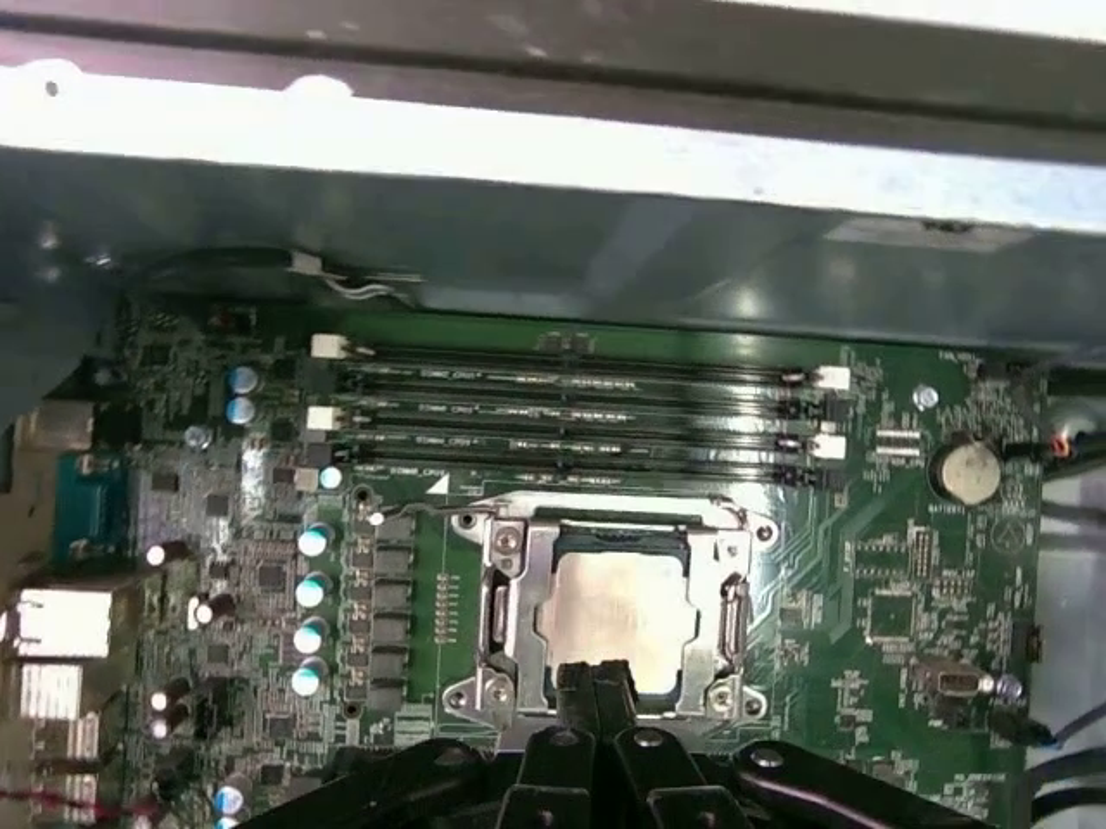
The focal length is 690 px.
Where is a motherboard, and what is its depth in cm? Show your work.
Position in the image: (401, 513)
Edge pixels: (130, 564), (1034, 577)
Size in the image = sqrt((1034 - 130)^2 + (577 - 564)^2) = 904 px
Real size ≈ 29.2 cm
Distance = focal length * real size / size in the image = 690 * 29.2 / 904 = 22.3 cm
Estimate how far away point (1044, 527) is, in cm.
24.7
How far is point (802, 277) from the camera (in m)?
0.148
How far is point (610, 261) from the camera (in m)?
0.149
